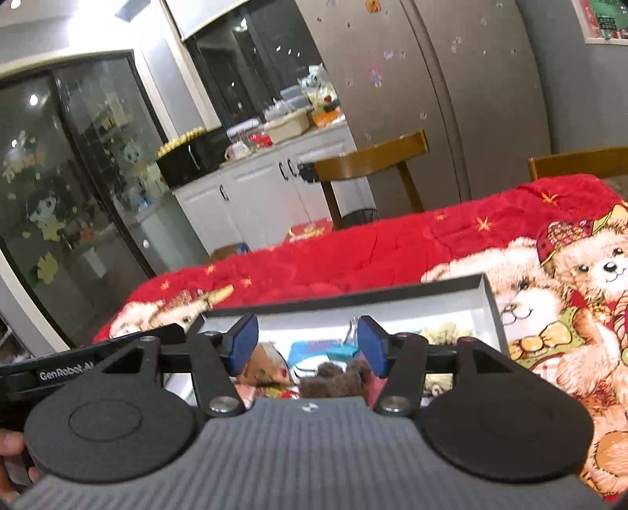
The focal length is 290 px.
Check if the surface at column 538, row 261 is closer to camera than the surface at column 193, row 168.
yes
depth check: the surface at column 469, row 222 vs the surface at column 292, row 119, which is farther
surface at column 292, row 119
How far does the surface at column 174, row 210 lie from the point of view of this shot? Measure in m.
2.12
Is the surface at column 120, row 136 farther from the camera than the surface at column 249, row 278?
yes
I want to know how far the surface at column 249, row 278 is from the surface at column 292, row 119. Measure in m.
1.41
What's the spatial distance between the surface at column 193, row 168 and the surface at column 120, row 136? Measure in m.
0.66
What is the Euclidean distance between the surface at column 538, row 261 and the surface at column 469, row 222? Measure in m.
0.12
